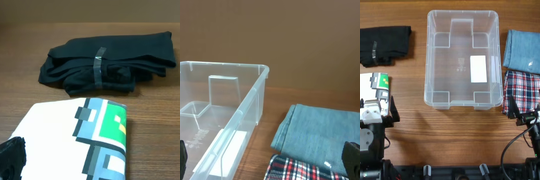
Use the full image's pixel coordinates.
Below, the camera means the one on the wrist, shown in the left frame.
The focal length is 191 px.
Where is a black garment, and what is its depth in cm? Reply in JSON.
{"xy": [106, 64], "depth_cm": 32.8}
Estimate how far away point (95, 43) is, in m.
0.393
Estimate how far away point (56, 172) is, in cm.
19.5
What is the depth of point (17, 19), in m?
0.614
